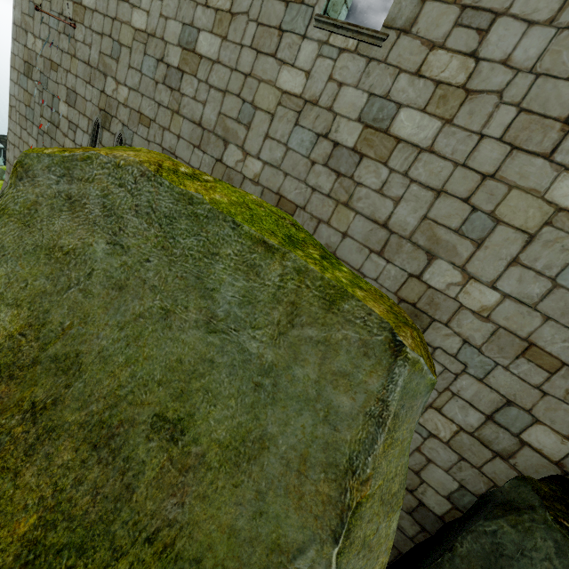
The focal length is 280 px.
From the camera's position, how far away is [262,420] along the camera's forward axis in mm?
1596

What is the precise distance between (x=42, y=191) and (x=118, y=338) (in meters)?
1.19

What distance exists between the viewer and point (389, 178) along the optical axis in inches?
151

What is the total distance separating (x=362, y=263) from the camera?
4211 mm

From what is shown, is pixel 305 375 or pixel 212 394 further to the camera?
pixel 212 394

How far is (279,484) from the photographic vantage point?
4.81 feet

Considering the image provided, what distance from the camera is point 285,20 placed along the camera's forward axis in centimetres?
421

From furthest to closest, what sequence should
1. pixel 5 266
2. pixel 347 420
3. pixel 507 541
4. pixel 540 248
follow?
pixel 540 248, pixel 507 541, pixel 5 266, pixel 347 420

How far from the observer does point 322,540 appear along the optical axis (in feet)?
4.35

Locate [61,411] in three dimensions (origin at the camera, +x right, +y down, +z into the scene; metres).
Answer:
(-1.42, 0.81, 1.81)

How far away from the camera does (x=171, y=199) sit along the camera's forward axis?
195cm

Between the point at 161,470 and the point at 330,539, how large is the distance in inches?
38.4

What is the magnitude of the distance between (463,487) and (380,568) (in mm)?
3131

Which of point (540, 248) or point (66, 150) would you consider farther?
point (540, 248)

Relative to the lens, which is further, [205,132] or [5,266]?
[205,132]

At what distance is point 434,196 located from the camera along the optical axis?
3.63 metres

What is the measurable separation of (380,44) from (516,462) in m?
5.62

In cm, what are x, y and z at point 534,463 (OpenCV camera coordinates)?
(310, 222, 353)

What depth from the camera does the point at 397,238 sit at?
12.8ft

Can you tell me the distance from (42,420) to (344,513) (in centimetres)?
188

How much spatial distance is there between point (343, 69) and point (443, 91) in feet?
4.47

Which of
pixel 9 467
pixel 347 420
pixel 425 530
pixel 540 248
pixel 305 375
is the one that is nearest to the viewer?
pixel 347 420

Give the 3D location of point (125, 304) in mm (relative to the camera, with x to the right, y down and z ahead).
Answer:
(-1086, 137, 1947)
